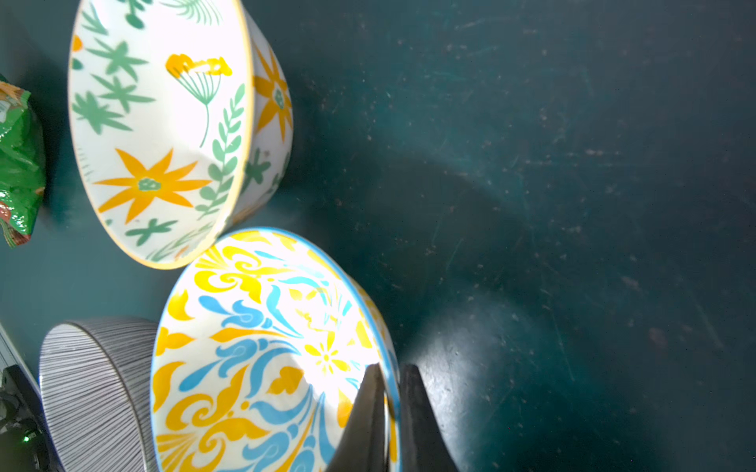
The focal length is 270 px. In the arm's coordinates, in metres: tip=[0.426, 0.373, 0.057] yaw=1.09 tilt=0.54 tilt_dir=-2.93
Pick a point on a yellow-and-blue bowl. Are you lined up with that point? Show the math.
Yellow-and-blue bowl: pixel (253, 360)
Going straight down, the gripper lands at: (413, 333)
Error right in the image ≈ -0.074 m
Error up in the image ≈ -0.012 m
Image right, in the arm's axes = (cos(yaw), sin(yaw)) = (cos(1.09), sin(1.09)) = (0.462, 0.887)
Image up, in the arm's axes = (-sin(yaw), cos(yaw)) = (-0.887, 0.462)
Move = error right * image right + error up * image up = -0.074 * (0.462, 0.887) + (-0.012) * (-0.887, 0.462) = (-0.024, -0.071) m
New position = tip + move = (0.426, 0.373) + (-0.024, -0.071) = (0.402, 0.302) m
Length of the move = sqrt((-0.024)^2 + (-0.071)^2) = 0.075 m
Lined up (within 0.02 m)? 0.075 >= 0.02, so no
